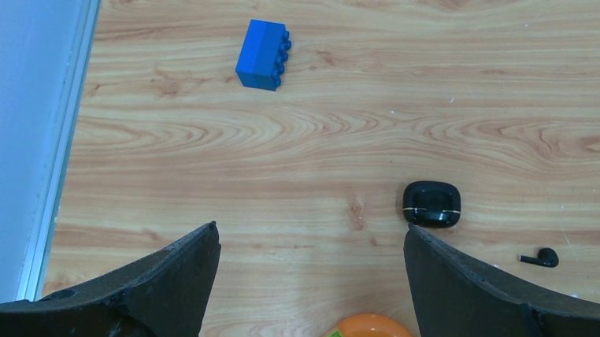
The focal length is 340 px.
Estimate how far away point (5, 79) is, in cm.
37.0
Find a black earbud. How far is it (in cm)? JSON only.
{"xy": [548, 259], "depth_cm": 30.5}
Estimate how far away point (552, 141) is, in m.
0.342
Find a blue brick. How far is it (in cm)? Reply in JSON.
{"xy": [263, 57], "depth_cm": 35.3}
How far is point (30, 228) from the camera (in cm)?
39.5
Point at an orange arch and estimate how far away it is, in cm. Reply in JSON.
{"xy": [374, 335], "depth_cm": 30.1}
